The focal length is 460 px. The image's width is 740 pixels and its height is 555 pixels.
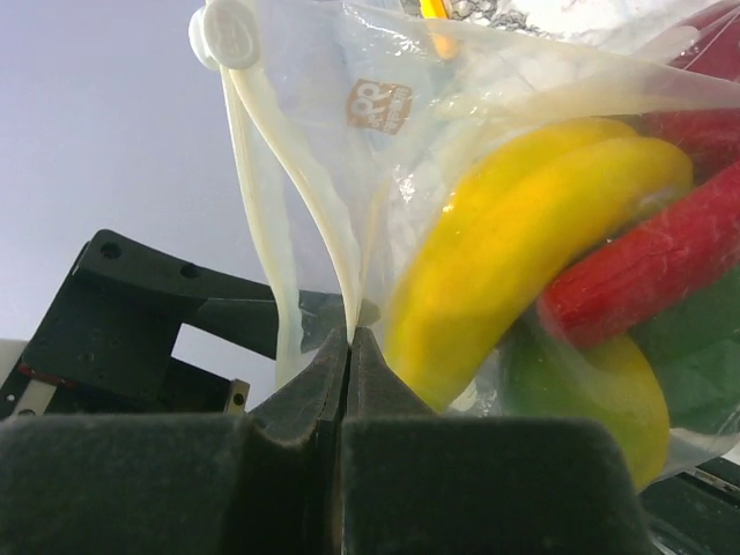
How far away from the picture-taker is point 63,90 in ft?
1.913

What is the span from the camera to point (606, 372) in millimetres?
158

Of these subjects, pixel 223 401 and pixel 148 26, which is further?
pixel 148 26

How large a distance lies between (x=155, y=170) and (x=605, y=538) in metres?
0.694

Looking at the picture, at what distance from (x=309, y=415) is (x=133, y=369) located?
13.6cm

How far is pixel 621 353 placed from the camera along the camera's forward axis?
0.517 ft

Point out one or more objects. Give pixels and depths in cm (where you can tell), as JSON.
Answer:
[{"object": "red pepper", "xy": [653, 272], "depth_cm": 14.7}, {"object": "zipper", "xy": [245, 152]}]

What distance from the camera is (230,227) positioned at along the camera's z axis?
0.661 metres

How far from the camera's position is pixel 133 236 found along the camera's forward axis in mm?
620

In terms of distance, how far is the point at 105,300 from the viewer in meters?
0.189

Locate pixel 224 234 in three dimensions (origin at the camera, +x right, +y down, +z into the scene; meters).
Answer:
(-0.215, -0.067, 0.658)

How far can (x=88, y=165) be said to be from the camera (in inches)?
23.54

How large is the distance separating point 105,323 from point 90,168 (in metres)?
0.520

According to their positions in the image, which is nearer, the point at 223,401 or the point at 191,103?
the point at 223,401

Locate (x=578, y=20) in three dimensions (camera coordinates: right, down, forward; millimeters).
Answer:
(130, -165, 284)

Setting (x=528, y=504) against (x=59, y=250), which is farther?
(x=59, y=250)

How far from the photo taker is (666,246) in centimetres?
14.6
